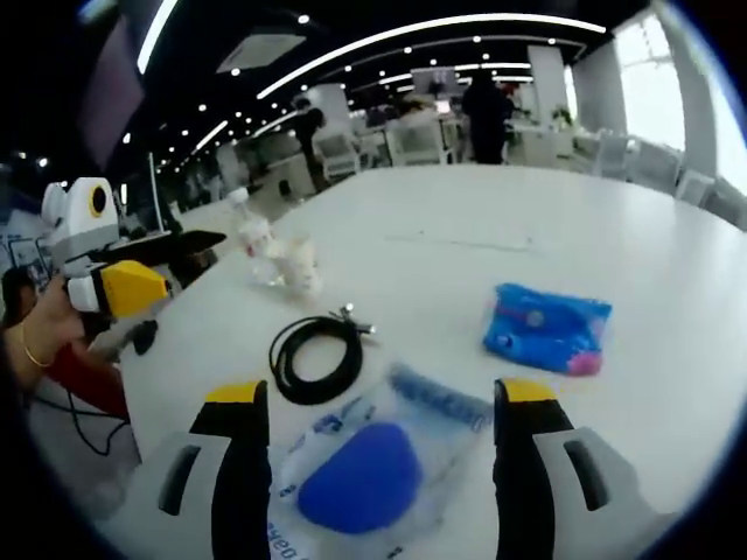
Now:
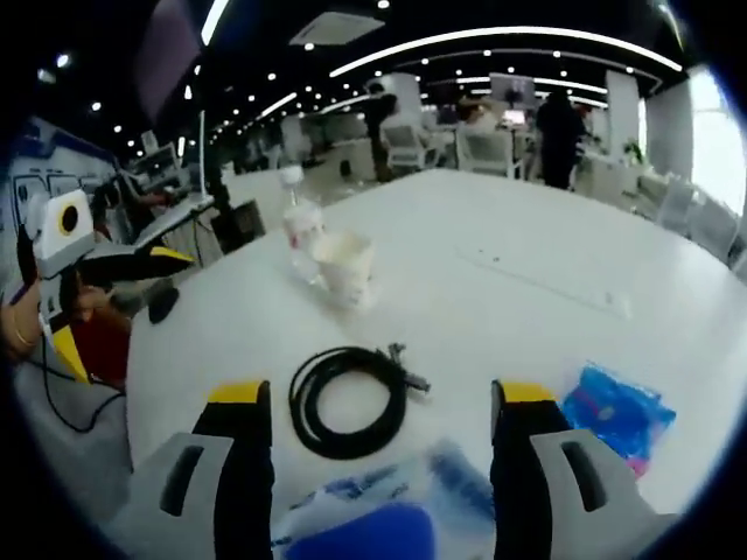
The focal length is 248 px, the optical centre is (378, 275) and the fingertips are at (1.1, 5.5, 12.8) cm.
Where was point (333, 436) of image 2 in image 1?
[309, 385]
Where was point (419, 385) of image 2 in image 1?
[367, 330]
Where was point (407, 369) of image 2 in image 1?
[356, 322]
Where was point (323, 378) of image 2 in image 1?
[294, 346]
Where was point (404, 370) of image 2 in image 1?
[354, 323]
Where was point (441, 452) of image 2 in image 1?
[397, 372]
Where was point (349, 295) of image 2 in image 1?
[302, 283]
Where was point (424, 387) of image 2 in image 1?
[371, 330]
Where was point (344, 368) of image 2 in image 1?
[309, 335]
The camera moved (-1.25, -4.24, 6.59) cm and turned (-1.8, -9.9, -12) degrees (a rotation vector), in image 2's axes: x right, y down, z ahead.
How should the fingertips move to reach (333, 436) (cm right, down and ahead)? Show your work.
Match in image 1: (309, 385)
Lens distortion: too large to triangulate
Depth by eye ~ 16.9 cm
Right of the camera ~ -3.7 cm
Down from the camera ~ 13.2 cm
Offset = (right, down, depth) - fingertips = (-3.7, 13.2, 16.9) - (1.1, 5.5, 12.8) = (-4.8, 7.7, 4.1) cm
Is that point where the fingertips would close? no
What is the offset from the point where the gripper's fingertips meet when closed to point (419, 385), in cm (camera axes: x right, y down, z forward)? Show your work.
Match in image 1: (367, 330)
Lens distortion: too large to triangulate
Depth by eye ~ 19.3 cm
Right of the camera ~ 3.5 cm
Down from the camera ~ 9.3 cm
Offset = (right, down, depth) - fingertips = (3.5, 9.3, 19.3) - (1.1, 5.5, 12.8) = (2.4, 3.8, 6.5) cm
Is that point where the fingertips would close? no
